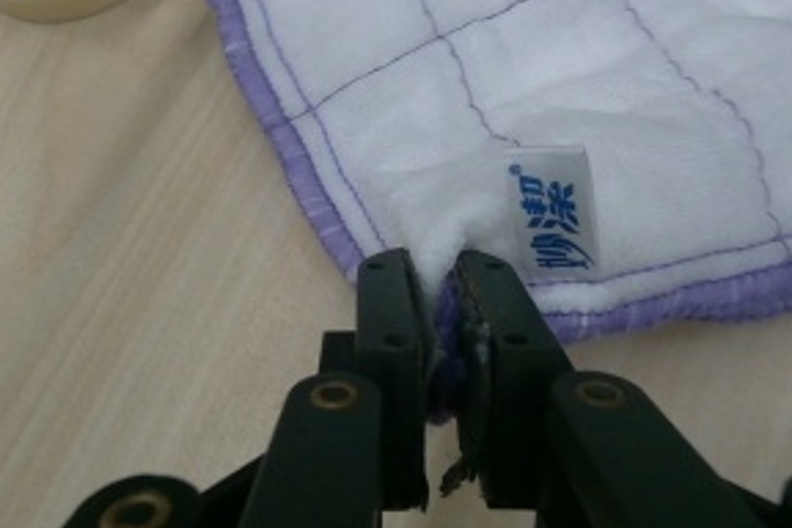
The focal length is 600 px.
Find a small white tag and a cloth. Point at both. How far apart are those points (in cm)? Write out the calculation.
Small white tag: pixel (551, 180), depth ≈ 10.3 cm
Cloth: pixel (727, 56), depth ≈ 12.2 cm
Gap in the image plane ≈ 5.1 cm
Depth gap = 12.2 - 10.3 = 1.9 cm
Total distance = √(gap in the image plane² + depth gap²) = √(5.1² + 1.9²) = 5.4 cm
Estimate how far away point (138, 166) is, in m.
0.148
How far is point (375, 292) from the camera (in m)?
0.090
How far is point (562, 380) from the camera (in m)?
0.072
